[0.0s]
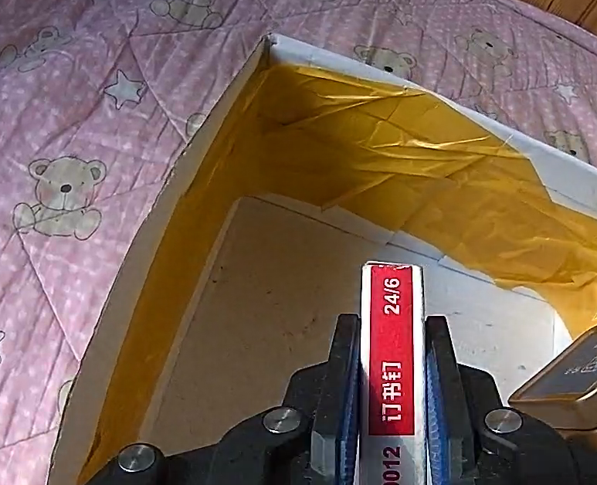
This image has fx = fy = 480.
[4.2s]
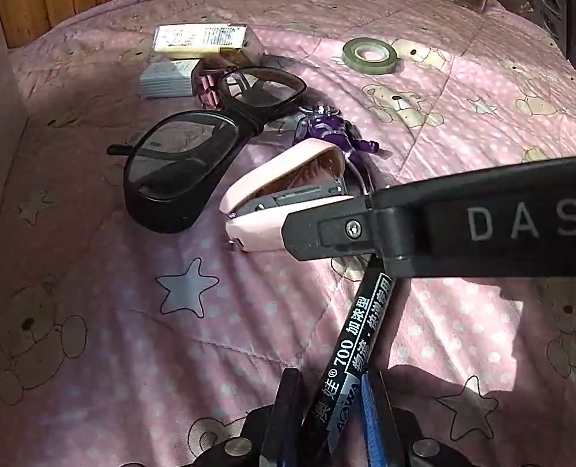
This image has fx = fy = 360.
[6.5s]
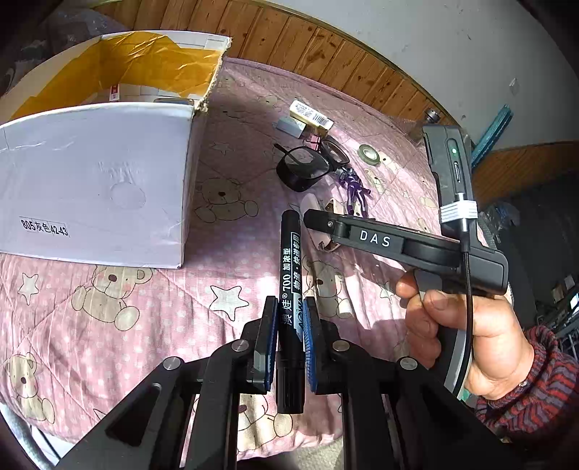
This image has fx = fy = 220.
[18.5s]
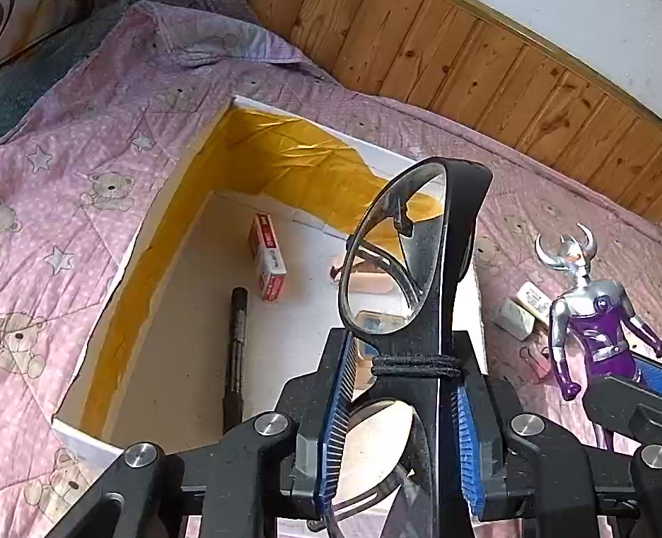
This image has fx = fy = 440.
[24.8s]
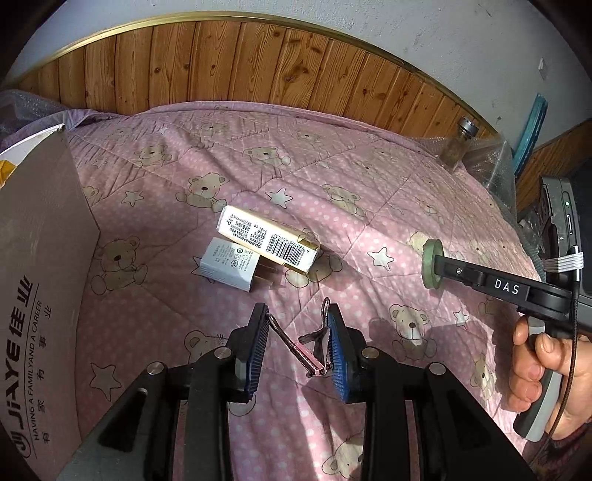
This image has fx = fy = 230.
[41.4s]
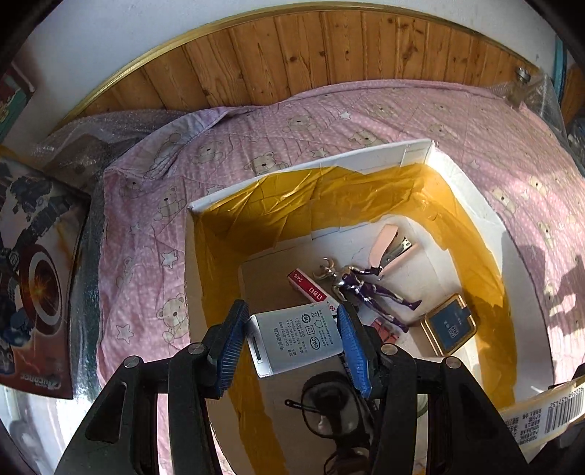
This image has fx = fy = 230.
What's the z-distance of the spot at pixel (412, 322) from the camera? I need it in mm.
about 198 millimetres
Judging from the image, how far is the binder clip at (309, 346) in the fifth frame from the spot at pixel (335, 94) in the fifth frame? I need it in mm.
about 525 millimetres
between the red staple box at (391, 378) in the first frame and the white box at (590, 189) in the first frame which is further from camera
the white box
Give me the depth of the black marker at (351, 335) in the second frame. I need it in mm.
about 122 millimetres
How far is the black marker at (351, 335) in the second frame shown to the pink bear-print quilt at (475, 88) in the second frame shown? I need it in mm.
about 295 millimetres
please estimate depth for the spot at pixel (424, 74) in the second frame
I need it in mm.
about 283 millimetres
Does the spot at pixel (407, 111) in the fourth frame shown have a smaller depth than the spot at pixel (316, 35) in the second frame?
no
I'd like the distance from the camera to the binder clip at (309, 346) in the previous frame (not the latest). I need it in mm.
about 123 millimetres
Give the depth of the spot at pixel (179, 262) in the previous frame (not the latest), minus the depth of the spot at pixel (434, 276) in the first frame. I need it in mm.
-106 millimetres
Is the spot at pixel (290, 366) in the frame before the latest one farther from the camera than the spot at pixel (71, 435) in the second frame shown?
yes
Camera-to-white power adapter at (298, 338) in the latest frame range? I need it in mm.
about 101 millimetres
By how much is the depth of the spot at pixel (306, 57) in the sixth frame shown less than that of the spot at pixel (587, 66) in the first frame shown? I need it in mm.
60 millimetres
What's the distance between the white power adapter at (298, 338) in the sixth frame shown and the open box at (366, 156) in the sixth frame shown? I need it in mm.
about 146 millimetres
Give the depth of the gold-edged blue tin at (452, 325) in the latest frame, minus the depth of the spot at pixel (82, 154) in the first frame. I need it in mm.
-122 millimetres
